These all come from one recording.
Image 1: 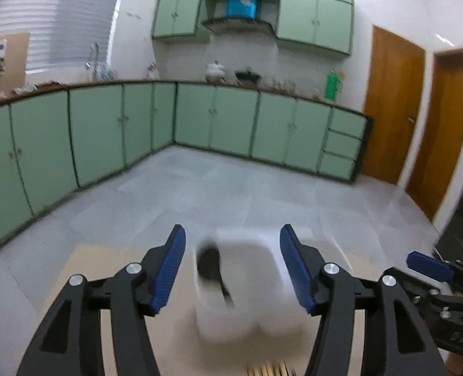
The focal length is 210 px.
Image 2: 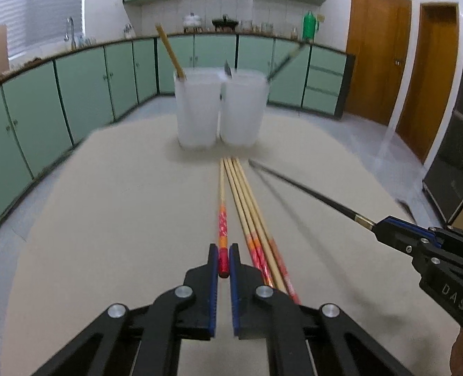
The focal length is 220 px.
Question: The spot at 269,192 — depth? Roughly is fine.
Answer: 1 foot

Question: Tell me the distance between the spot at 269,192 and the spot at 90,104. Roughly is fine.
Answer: 5 feet

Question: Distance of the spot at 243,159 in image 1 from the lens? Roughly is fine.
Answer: 7 feet

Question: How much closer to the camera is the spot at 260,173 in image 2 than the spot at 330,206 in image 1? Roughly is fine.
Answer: 4 feet

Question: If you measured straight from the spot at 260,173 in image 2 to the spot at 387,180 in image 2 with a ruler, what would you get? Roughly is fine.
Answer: 5 feet

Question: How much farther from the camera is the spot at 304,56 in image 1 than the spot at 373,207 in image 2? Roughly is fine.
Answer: 6 feet

